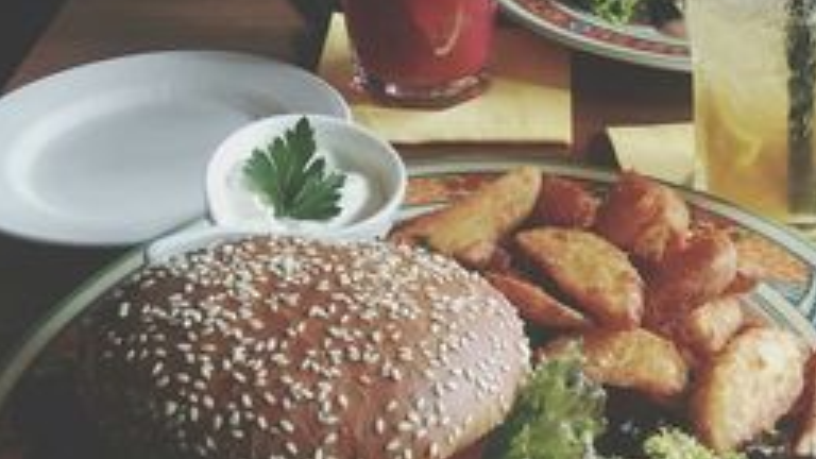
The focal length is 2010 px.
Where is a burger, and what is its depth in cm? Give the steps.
Pixel: (304, 374)
Edges: (78, 368), (521, 380)
Size in the image = √((521 − 78)² + (380 − 368)²) = 443 px
Real size ≈ 12.6 cm
Distance = focal length × real size / size in the image = 2010 × 12.6 / 443 = 57.2 cm
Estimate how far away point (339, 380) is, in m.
0.564
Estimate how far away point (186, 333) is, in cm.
57.0
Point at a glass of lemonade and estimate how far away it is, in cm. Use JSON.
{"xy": [785, 36], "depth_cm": 69.4}
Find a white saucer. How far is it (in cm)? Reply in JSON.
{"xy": [116, 141], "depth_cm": 76.2}
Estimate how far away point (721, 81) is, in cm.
71.9
